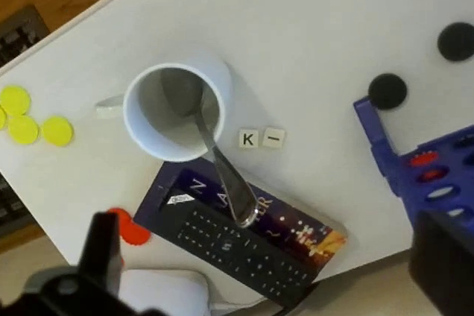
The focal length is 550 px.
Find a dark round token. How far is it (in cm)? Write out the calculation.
Location: (459, 39)
Edge pixels: (459, 22), (459, 61)
Size in pixels = 61 − 22 = 39 px
Real size ≈ 3.1 cm
Distance from the camera = focal length × real size ÷ size in pixels = 550 × 3.1 ÷ 39 = 43.7 cm
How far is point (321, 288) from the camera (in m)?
0.64
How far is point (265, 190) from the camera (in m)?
0.54
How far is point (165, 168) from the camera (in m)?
0.52
